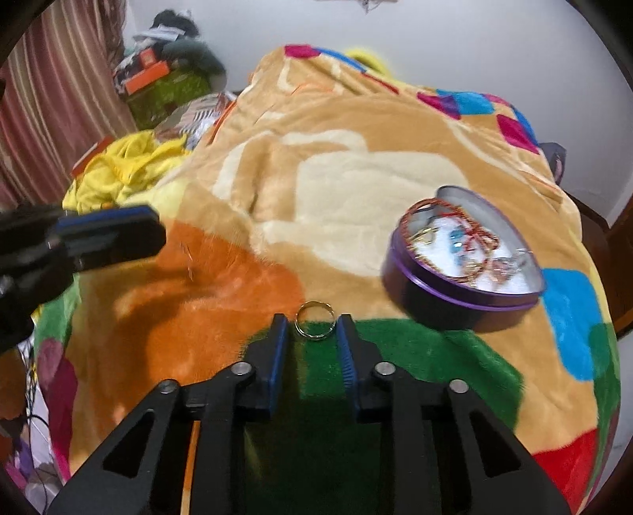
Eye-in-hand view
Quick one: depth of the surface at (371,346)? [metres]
About 0.093 m.
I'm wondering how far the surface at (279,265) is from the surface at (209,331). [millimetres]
About 57 mm.
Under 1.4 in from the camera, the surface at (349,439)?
No.
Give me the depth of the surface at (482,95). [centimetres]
About 40.4 cm.
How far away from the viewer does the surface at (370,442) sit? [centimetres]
About 8.5 cm.
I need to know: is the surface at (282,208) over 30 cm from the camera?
No.
